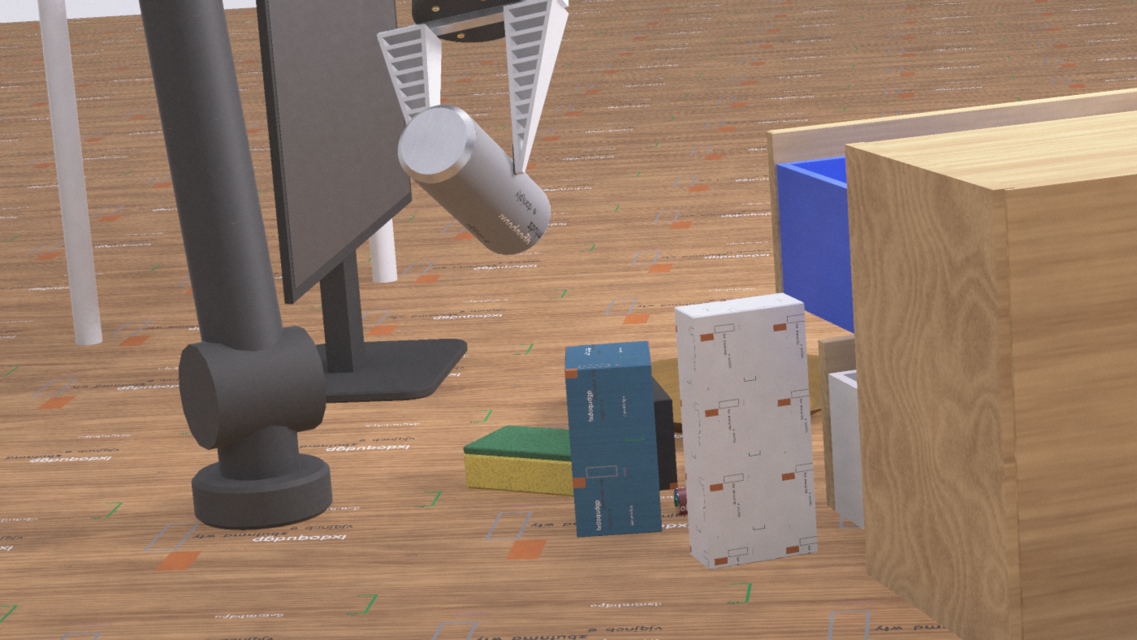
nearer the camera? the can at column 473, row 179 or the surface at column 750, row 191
the can at column 473, row 179

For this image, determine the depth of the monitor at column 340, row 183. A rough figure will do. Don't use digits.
eight feet

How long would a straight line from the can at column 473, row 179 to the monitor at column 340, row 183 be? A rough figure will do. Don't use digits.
three feet

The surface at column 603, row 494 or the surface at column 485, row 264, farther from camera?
the surface at column 485, row 264

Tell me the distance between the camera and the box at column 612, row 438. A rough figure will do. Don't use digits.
seven feet

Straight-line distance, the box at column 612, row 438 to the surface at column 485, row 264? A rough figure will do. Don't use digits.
four feet

